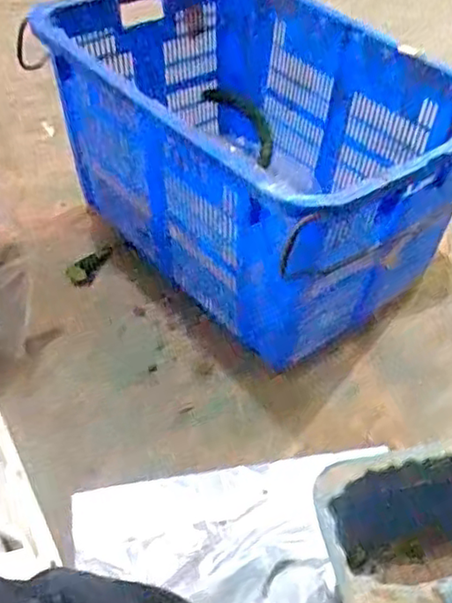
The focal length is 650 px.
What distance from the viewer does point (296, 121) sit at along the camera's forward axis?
1374mm

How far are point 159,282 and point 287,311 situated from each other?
0.248m

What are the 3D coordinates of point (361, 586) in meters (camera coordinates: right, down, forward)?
(0.142, 0.298, 0.654)

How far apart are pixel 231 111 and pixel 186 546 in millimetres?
978

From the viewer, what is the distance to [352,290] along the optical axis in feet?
3.275

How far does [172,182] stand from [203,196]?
2.35 inches

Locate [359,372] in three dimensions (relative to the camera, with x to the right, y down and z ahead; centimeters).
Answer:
(21.6, 11.5, 103.9)

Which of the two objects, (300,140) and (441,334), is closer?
(441,334)

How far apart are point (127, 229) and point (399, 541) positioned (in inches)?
26.82

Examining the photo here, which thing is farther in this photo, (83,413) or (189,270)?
(189,270)

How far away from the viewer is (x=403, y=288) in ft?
3.768

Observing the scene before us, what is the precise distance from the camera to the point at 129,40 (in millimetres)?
1280

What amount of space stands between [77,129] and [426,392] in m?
0.712

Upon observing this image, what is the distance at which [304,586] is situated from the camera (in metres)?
0.792

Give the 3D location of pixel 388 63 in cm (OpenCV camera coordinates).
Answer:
(29.7, -43.5, 120.1)

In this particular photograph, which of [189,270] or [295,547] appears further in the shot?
[189,270]

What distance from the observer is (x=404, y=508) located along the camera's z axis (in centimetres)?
78.7

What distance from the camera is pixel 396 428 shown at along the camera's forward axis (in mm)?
996

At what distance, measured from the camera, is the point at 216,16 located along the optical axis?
129.3 centimetres

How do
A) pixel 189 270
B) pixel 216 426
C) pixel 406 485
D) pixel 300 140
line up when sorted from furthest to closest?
pixel 300 140, pixel 189 270, pixel 216 426, pixel 406 485

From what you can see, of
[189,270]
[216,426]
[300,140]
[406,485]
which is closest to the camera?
[406,485]

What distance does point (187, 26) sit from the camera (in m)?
1.284

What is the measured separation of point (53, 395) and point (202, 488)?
0.931 feet
